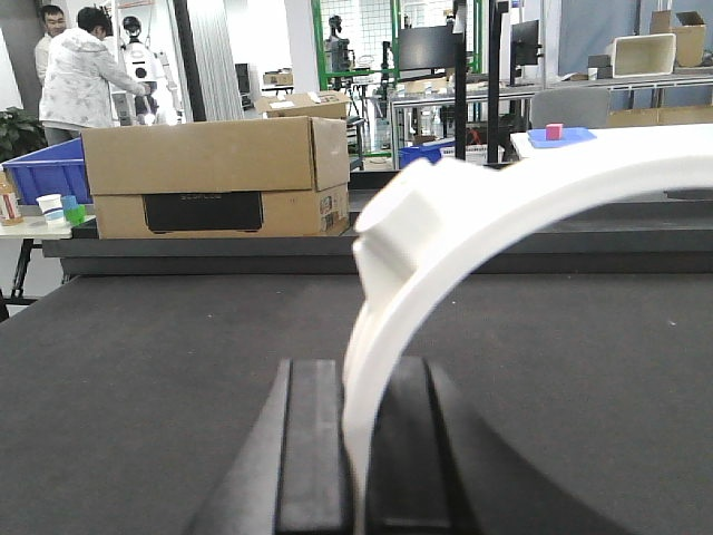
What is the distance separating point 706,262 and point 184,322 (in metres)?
0.843

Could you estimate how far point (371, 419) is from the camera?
0.285ft

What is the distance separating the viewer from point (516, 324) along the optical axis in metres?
0.794

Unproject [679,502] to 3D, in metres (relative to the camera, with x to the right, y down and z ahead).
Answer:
(0.286, 0.223, 0.487)

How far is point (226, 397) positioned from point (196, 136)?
1.706ft

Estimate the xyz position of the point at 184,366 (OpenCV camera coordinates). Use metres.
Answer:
(-0.237, 0.163, 0.773)

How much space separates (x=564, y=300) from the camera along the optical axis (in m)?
0.847

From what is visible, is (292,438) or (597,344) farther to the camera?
(597,344)

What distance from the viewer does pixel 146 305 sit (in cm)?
97.2

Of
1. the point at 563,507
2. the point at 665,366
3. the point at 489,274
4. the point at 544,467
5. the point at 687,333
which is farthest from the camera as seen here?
the point at 489,274

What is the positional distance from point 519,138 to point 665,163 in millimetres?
2287

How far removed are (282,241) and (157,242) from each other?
0.250 meters

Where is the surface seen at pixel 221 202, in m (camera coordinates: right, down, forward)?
(-0.251, -0.089, 1.041)

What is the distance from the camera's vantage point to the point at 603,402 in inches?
24.39

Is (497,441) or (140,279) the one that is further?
(140,279)

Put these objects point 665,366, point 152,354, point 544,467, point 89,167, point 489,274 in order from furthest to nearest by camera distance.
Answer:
point 89,167 > point 489,274 > point 152,354 > point 665,366 > point 544,467

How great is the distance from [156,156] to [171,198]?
8.3 centimetres

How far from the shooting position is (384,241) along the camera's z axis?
0.087 meters

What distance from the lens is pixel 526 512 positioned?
6.7cm

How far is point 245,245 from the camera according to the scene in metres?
1.031

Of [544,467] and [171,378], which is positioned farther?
[171,378]

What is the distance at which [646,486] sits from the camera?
50.8 centimetres

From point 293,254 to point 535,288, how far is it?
0.428 m
